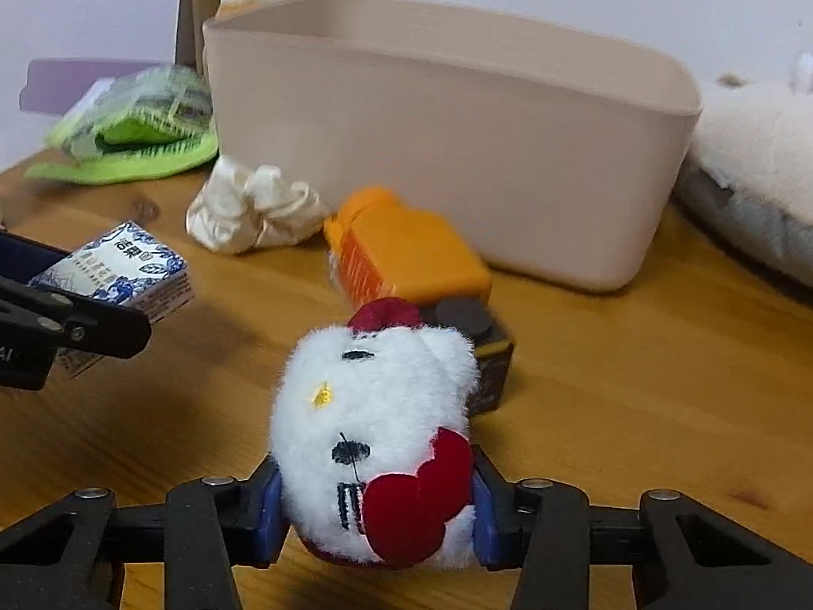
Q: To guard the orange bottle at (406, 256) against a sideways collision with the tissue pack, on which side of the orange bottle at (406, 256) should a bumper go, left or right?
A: Left.
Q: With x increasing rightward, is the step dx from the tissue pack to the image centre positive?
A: Yes.
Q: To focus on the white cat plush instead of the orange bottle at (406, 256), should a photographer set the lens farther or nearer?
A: Nearer.
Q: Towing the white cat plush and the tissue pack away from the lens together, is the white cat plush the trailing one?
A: Yes.
